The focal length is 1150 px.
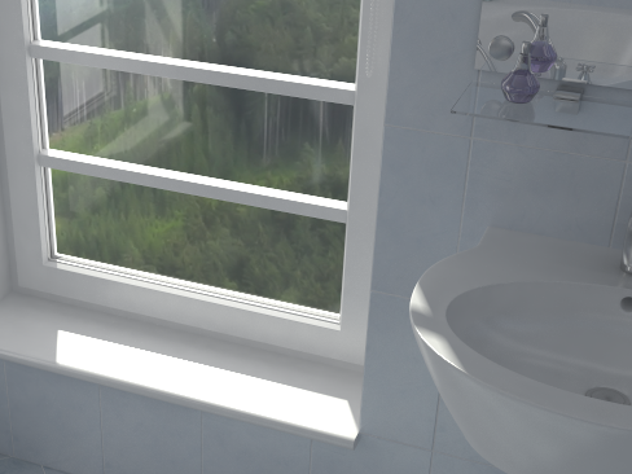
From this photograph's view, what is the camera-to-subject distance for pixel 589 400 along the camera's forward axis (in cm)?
160

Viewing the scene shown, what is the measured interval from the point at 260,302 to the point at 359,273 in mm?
259

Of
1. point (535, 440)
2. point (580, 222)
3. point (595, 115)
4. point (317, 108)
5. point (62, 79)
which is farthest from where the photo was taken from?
point (62, 79)

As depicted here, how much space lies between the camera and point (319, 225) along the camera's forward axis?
242 centimetres

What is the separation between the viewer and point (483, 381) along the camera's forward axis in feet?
5.31

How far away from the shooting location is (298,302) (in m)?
2.52

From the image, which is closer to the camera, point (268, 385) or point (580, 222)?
point (580, 222)

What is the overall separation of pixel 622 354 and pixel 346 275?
27.1 inches

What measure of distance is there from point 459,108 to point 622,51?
27 cm

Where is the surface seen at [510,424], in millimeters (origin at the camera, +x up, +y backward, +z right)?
(-263, -1631, 272)

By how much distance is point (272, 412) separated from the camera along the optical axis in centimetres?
239

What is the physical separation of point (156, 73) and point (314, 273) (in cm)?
54

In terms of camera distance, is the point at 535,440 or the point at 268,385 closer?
the point at 535,440

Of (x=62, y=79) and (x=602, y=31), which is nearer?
(x=602, y=31)

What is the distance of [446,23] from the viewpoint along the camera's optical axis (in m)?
1.94

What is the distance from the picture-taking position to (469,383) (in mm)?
1638

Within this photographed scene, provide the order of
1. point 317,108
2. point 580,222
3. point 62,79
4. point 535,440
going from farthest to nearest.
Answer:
point 62,79 → point 317,108 → point 580,222 → point 535,440

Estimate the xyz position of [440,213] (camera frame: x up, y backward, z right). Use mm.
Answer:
(41, -2080, 220)

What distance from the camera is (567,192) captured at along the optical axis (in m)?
1.99

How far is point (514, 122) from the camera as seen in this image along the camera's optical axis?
5.86ft

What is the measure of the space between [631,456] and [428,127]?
699 mm

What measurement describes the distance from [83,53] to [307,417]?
0.90 metres

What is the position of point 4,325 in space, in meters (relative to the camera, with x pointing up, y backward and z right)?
(-0.21, -2.64, -0.73)
